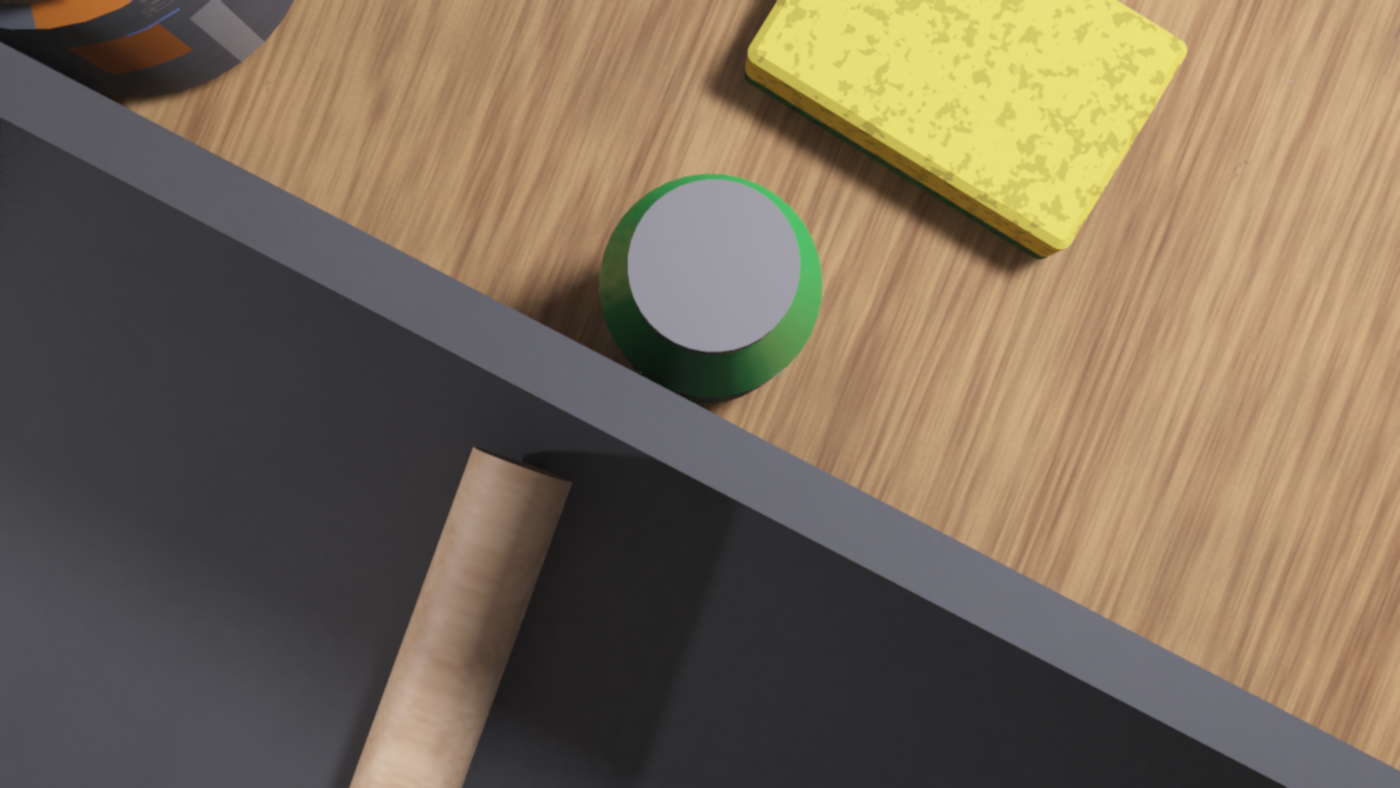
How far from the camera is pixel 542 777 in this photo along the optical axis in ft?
1.393

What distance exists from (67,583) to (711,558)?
0.158 meters

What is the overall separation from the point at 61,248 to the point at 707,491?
0.169 m

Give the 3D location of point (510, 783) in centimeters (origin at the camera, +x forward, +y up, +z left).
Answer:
(42.4, -9.5, 4.6)

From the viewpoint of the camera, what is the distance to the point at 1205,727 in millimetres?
259

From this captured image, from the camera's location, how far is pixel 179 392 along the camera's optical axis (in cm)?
42.6

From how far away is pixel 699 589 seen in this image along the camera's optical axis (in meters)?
0.426

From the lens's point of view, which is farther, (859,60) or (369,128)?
(369,128)

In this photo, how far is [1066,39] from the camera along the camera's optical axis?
40.5cm

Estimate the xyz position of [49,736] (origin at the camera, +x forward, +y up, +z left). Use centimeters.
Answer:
(42.4, -8.4, 15.9)

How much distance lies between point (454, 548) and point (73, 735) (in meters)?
0.109

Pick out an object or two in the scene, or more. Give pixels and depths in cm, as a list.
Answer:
- bottle (710,286): 30.1 cm

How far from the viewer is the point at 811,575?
1.398ft

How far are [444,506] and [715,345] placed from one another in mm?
145

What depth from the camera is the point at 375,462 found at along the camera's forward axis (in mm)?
426

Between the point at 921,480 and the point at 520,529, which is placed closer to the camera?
the point at 520,529

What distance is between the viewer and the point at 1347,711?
429mm
